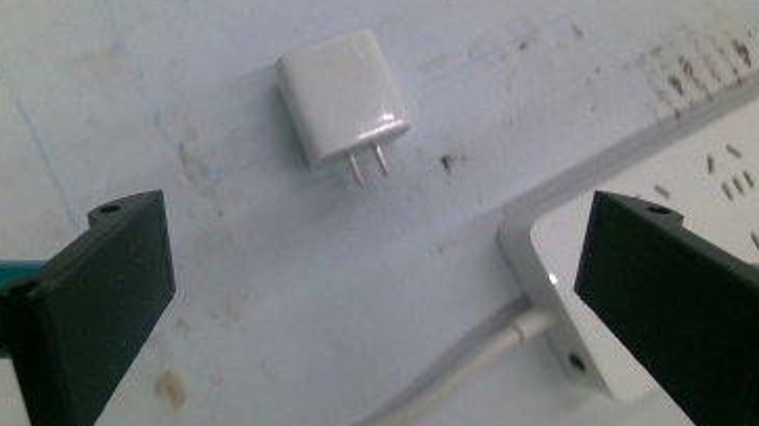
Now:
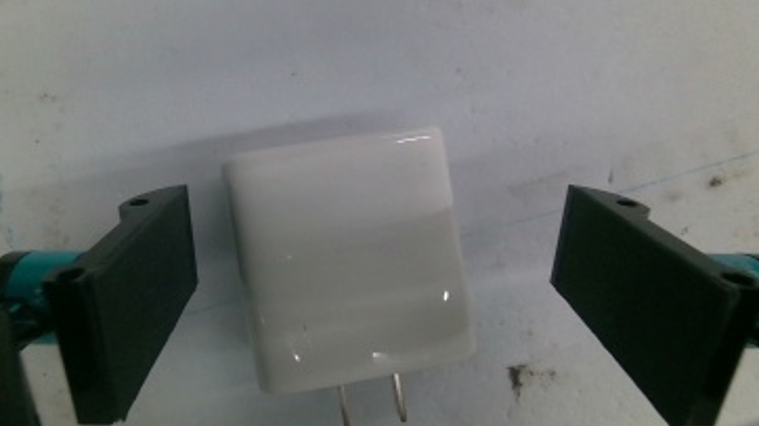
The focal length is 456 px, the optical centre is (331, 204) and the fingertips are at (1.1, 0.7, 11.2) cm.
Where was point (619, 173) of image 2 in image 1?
[473, 50]
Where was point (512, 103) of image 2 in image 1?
[409, 25]
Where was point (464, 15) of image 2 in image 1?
out of view
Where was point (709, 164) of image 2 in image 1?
[518, 38]
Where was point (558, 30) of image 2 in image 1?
out of view
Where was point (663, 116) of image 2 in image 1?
[488, 18]
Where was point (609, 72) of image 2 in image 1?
[454, 2]
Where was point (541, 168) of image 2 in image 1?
[432, 54]
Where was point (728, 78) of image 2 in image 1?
out of view
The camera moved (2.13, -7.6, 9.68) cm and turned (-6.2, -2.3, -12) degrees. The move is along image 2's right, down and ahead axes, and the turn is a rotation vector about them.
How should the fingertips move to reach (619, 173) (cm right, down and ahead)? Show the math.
Match in image 1: (473, 50)
Lens distortion: small
Corrected for the turn = (473, 50) rotated by (6.2, 2.3, 12) degrees = (536, 28)
Disparity in y = 28 - 173 = -145 px
Pixels from centre = 28 - 204 = -176 px
Depth = (focal length × move down - pixels from centre × move ahead) / disparity = (456 × (-7.6) - (-176) × 9.68) / (-145) = (-3465.6 - (-1703.68)) / (-145) = -1761.92 / (-145) = 12.2 cm
Right of the camera = (x - centre x) × depth / focal length = (619 - 331) × 12.2 / 456 = 7.7 cm
Down from the camera = (y - centre y) × depth / focal length = (173 - 204) × 12.2 / 456 = -0.8 cm
Offset = (right, down, depth) - fingertips = (7.7, -0.8, 12.2) - (1.1, 0.7, 11.2) = (6.6, -1.5, 1.0) cm
Would closing now pinch that exact spot? no
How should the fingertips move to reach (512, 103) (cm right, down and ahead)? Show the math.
Match in image 1: (409, 25)
Lens distortion: small
Corrected for the turn = (409, 25) rotated by (6.2, 2.3, 12) degrees = (475, -13)
Disparity in y = -13 - 103 = -116 px
Pixels from centre = -13 - 204 = -217 px
Depth = (focal length × move down - pixels from centre × move ahead) / disparity = (456 × (-7.6) - (-217) × 9.68) / (-116) = (-3465.6 - (-2100.56)) / (-116) = -1365.04 / (-116) = 11.8 cm
Right of the camera = (x - centre x) × depth / focal length = (512 - 331) × 11.8 / 456 = 4.7 cm
Down from the camera = (y - centre y) × depth / focal length = (103 - 204) × 11.8 / 456 = -2.6 cm
Offset = (right, down, depth) - fingertips = (4.7, -2.6, 11.8) - (1.1, 0.7, 11.2) = (3.6, -3.3, 0.6) cm
Would closing now pinch that exact spot? no
